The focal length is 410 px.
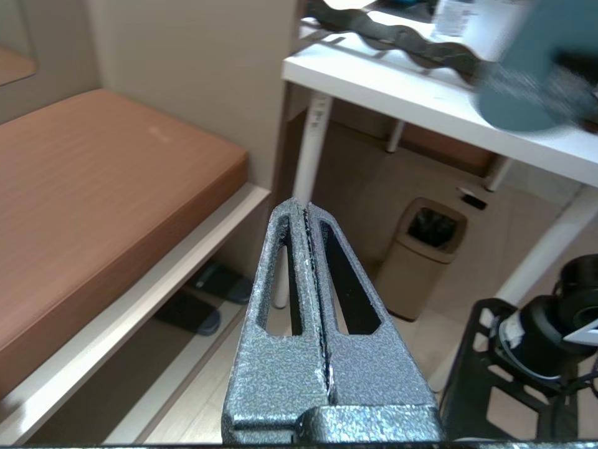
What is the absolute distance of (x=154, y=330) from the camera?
0.959 metres

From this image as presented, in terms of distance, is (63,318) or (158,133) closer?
(63,318)

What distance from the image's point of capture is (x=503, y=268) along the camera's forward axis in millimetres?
1457

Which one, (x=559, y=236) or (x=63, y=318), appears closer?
(x=63, y=318)

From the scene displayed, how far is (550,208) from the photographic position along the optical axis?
5.867 ft

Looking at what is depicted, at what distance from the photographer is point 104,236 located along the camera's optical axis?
1.919 ft

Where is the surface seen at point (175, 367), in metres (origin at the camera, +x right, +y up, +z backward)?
(-0.286, -0.330, -0.910)

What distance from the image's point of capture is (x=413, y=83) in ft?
2.265

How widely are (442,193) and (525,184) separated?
1.471 ft

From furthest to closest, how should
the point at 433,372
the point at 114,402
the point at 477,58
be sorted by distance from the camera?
1. the point at 433,372
2. the point at 114,402
3. the point at 477,58

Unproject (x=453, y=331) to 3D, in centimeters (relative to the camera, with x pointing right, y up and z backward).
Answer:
(45.2, -31.4, -122.1)

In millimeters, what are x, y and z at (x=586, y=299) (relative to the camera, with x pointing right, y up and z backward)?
(306, -80, -453)

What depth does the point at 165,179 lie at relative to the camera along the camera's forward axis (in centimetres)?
71.1

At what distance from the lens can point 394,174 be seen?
1.770 metres

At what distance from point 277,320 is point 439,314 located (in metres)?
0.497

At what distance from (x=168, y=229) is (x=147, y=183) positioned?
0.314 feet

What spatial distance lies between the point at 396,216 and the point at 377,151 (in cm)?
43.6

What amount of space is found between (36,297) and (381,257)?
1.092m

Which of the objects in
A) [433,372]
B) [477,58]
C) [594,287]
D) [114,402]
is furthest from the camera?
[433,372]

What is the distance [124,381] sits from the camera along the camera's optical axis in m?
0.856

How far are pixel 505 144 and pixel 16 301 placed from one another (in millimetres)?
702

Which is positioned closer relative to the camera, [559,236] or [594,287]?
[594,287]

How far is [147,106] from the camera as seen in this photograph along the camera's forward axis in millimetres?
896
